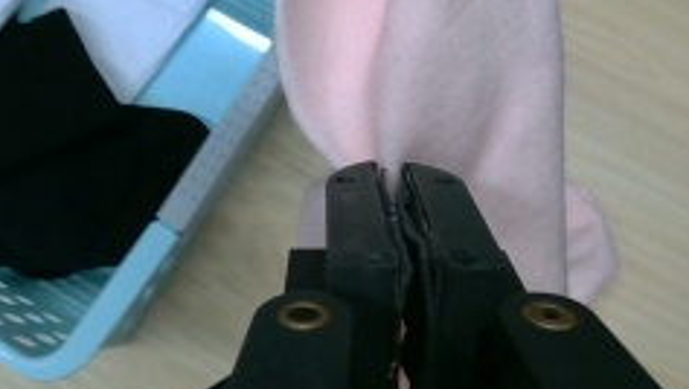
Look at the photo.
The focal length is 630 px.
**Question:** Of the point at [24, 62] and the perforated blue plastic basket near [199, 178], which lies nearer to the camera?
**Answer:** the perforated blue plastic basket near [199, 178]

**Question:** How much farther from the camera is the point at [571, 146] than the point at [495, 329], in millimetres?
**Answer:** 240 millimetres

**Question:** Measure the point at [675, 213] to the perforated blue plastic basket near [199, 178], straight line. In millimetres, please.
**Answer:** 227 millimetres

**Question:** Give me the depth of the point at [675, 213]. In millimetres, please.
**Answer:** 306 millimetres

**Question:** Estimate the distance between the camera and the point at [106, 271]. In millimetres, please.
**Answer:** 290 millimetres

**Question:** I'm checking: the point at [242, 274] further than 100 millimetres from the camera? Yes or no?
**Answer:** yes

